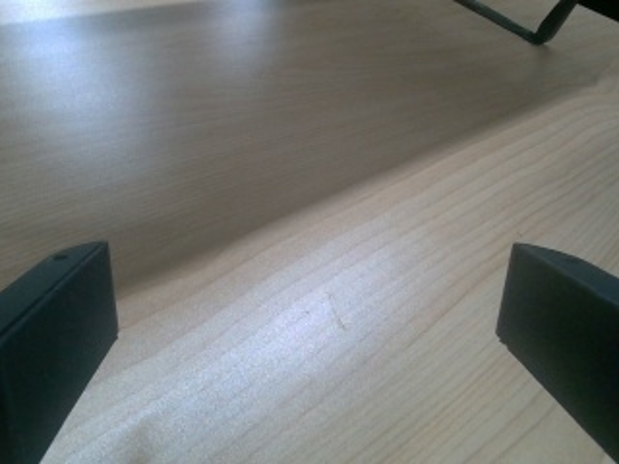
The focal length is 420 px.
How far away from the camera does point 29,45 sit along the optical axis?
0.228 m

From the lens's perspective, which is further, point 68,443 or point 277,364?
point 277,364

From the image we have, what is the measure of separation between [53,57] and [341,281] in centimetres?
20.5

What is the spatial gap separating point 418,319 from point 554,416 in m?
0.054

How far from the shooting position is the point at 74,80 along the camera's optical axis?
21.6cm

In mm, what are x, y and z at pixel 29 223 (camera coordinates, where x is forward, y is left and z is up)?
(154, 109, 3)

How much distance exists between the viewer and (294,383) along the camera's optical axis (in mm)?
139

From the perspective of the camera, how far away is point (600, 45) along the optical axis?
410 mm

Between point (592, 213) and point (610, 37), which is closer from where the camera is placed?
point (592, 213)

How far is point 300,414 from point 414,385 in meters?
0.042

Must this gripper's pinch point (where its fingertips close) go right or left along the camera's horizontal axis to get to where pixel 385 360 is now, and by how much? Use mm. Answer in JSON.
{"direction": "right", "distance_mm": 28}

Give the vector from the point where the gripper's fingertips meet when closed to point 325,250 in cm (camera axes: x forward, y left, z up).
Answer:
(6.5, -0.7, 0.0)

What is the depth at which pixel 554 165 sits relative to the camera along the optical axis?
0.260m

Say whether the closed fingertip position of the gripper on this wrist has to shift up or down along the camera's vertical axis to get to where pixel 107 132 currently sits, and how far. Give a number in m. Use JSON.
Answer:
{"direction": "up", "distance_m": 0.056}

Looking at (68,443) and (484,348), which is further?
(484,348)

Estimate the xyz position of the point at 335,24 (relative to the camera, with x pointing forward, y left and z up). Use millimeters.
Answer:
(326, -19, 160)

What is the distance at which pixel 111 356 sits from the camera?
130mm

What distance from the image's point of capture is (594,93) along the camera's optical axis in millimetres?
339

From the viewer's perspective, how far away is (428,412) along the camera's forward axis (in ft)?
0.471

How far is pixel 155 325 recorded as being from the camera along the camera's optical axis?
0.141 meters

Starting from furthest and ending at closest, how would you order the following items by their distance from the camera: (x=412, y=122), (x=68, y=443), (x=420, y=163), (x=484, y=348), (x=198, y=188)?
(x=412, y=122) > (x=420, y=163) > (x=198, y=188) > (x=484, y=348) > (x=68, y=443)

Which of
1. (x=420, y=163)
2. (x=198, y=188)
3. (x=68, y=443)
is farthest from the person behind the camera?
(x=420, y=163)

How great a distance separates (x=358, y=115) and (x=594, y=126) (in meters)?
0.173

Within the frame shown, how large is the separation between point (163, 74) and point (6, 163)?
102 mm

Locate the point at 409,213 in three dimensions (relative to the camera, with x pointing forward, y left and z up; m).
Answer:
(0.205, -0.047, 0.009)

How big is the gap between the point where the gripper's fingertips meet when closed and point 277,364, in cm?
4.8

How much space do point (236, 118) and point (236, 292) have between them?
4.27 inches
